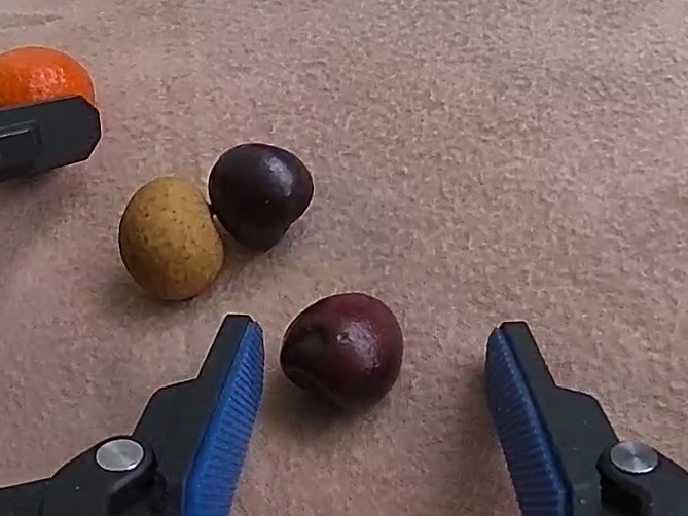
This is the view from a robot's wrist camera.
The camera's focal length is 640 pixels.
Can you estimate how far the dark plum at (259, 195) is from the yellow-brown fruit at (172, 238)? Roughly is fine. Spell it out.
Two centimetres
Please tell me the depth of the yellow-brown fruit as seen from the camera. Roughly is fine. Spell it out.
Thirteen centimetres
